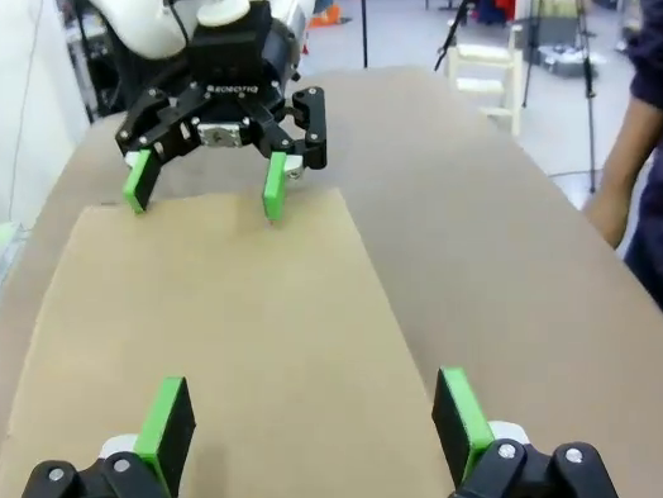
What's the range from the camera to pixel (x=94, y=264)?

Maybe 246 millimeters.

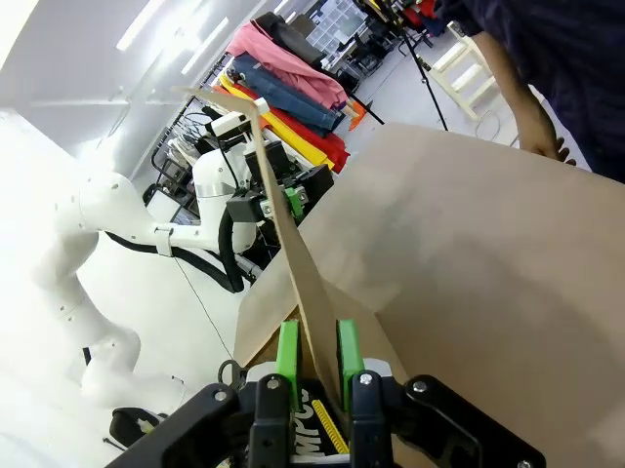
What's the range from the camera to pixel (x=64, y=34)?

Maybe 1635 millimeters.

